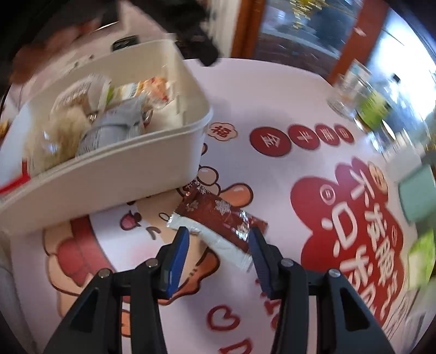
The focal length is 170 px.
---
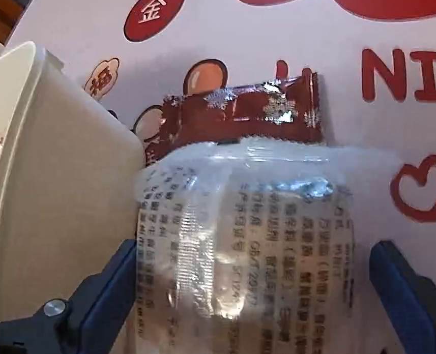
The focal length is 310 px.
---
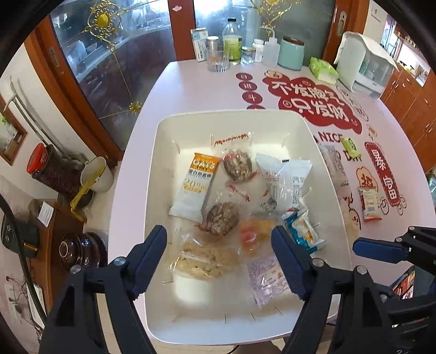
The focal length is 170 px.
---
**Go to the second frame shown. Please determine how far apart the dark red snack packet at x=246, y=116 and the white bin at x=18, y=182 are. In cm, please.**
10.4

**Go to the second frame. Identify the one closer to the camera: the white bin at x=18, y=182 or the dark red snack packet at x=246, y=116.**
white bin

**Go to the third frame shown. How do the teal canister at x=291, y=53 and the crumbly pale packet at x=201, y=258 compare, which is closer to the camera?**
crumbly pale packet

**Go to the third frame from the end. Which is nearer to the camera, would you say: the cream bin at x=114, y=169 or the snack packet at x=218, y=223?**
cream bin

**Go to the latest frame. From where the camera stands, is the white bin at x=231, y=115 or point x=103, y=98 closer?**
white bin at x=231, y=115

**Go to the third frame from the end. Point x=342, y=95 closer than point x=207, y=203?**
No.

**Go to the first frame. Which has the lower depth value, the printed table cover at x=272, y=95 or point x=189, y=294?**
point x=189, y=294

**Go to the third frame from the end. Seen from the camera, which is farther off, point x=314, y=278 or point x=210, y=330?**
point x=210, y=330

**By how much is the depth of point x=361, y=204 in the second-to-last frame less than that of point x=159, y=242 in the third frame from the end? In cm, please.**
2.2

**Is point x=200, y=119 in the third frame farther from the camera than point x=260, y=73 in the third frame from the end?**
No.

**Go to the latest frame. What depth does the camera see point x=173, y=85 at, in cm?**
45.6

